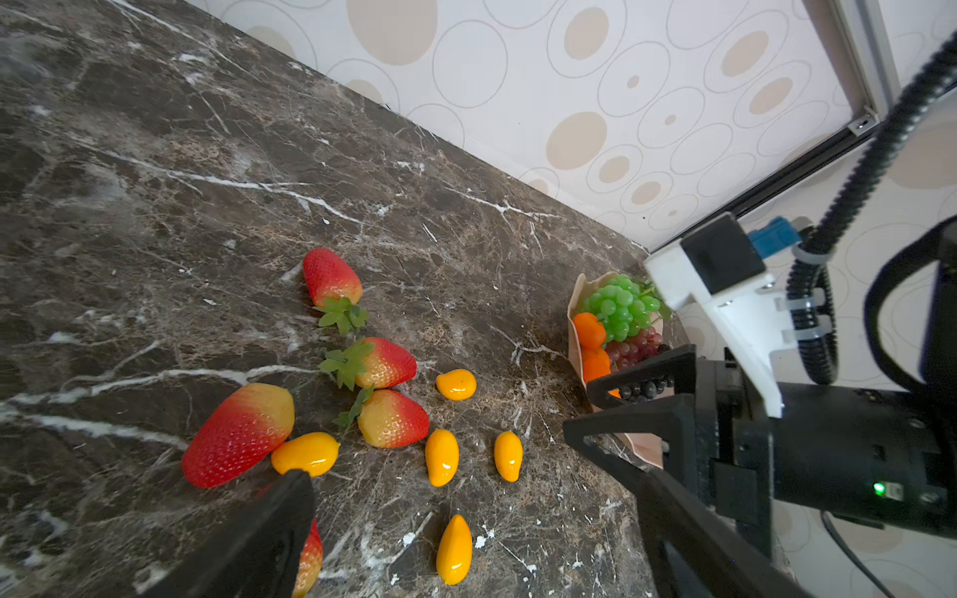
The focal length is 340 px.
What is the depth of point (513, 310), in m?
0.429
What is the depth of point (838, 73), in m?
0.533
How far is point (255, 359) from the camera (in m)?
0.240
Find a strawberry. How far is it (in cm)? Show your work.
Position in the image: (247, 426)
Opposite edges: (216, 408), (258, 462)
Apparent span = √((258 − 216)² + (462 − 408)²) = 68 px
Real span ≈ 3.8 cm
Depth = focal length × real span / apparent span = 340 × 3.8 / 68 = 19.0 cm
